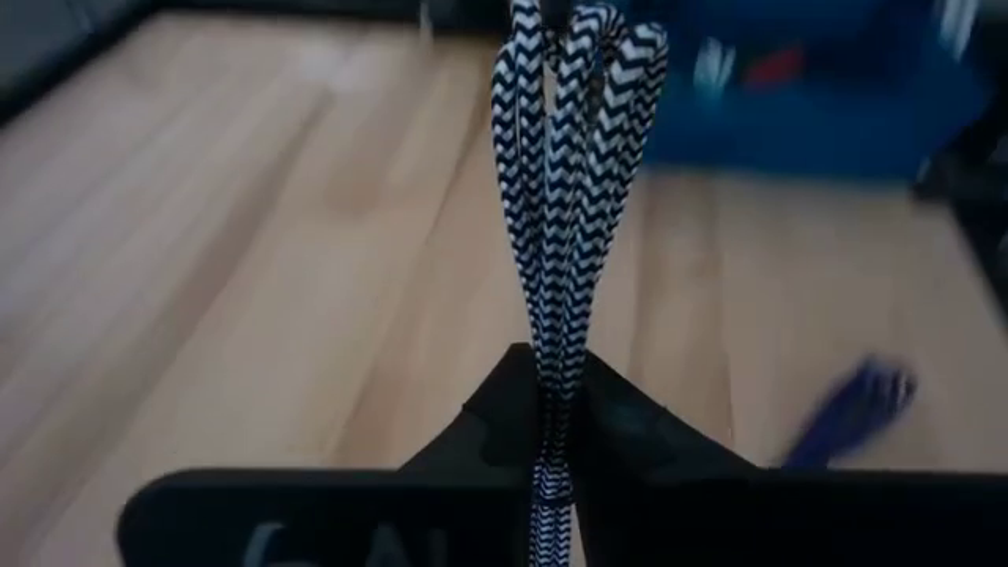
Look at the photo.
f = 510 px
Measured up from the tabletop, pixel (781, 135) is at 0.03 metres.
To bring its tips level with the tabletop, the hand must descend 0.14 metres.
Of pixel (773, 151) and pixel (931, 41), pixel (773, 151) is lower.
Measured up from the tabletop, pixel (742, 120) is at 0.04 metres.
